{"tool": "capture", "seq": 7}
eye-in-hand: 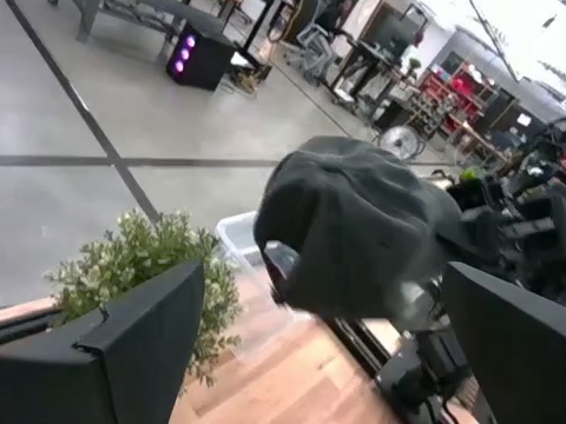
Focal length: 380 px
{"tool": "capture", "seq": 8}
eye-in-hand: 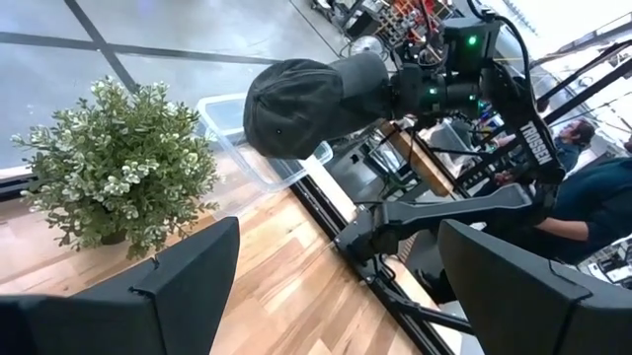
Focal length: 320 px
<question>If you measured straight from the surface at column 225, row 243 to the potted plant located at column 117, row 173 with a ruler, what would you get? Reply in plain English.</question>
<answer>Straight-line distance, the surface at column 225, row 243 to the potted plant located at column 117, row 173: 0.3m.</answer>
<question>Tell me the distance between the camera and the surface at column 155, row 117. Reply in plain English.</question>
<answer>From the look of it, the surface at column 155, row 117 is 0.4m from the camera.</answer>
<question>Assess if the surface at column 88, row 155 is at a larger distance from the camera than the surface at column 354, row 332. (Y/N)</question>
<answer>N</answer>
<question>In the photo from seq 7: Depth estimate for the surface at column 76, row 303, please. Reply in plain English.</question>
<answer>The distance from the camera to the surface at column 76, row 303 is 0.4m.</answer>
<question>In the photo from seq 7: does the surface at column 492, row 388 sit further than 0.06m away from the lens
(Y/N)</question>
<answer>Y</answer>
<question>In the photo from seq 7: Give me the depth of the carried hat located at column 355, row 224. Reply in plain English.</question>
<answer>The distance between the lens and the carried hat located at column 355, row 224 is 0.3m.</answer>
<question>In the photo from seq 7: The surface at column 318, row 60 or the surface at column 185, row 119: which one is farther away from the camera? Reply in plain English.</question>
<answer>Depth comparison of the surface at column 318, row 60 and the surface at column 185, row 119: the farther is the surface at column 318, row 60.</answer>
